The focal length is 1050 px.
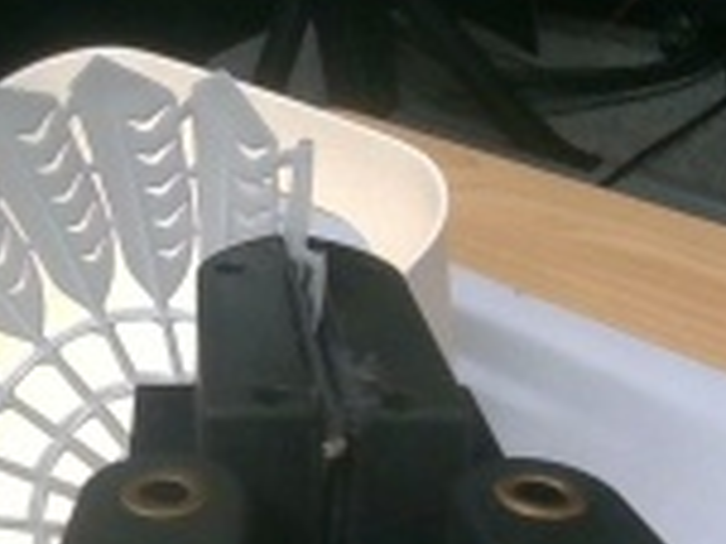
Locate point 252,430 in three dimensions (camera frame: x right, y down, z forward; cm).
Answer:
(-0.9, 1.2, 7.9)

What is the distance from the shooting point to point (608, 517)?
7.3 centimetres

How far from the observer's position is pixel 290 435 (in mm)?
80

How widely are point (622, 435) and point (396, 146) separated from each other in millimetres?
161

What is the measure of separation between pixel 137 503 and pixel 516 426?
0.342 metres

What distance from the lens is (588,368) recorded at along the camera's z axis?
16.55 inches

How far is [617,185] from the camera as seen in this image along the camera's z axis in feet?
4.967

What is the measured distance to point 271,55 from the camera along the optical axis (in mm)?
1536

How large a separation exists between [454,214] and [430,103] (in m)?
1.189

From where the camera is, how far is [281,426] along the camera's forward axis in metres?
0.080

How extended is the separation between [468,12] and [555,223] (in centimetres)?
102.7

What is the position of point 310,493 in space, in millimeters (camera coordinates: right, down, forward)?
(-4, 17, 80)

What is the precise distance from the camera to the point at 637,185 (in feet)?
4.943

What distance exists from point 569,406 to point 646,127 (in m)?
1.261

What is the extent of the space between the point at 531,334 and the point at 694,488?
9.0 centimetres

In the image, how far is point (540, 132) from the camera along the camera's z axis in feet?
5.085

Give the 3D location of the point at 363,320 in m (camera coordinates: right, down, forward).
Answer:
(0.000, 0.004, 0.096)

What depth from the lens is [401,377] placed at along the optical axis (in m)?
0.086
